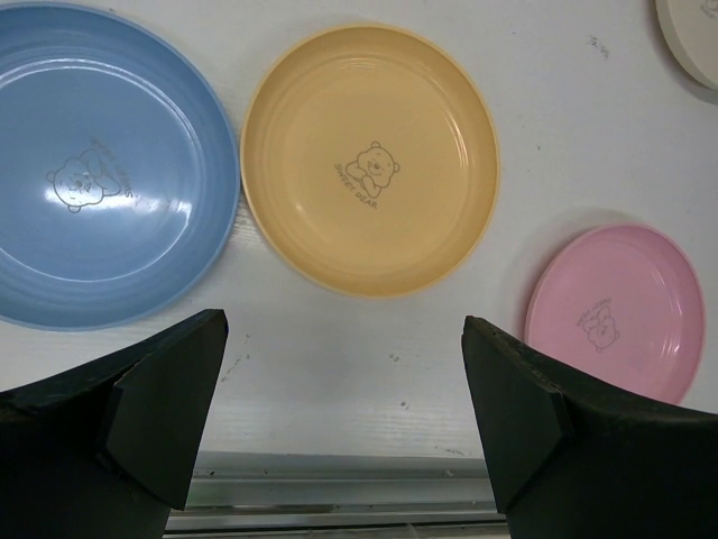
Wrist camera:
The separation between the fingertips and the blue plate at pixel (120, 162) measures 22.7 centimeters.
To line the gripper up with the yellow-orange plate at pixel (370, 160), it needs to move 1.3 centimeters to the right.
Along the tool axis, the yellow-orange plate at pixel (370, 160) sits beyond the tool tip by 20.1 centimeters.
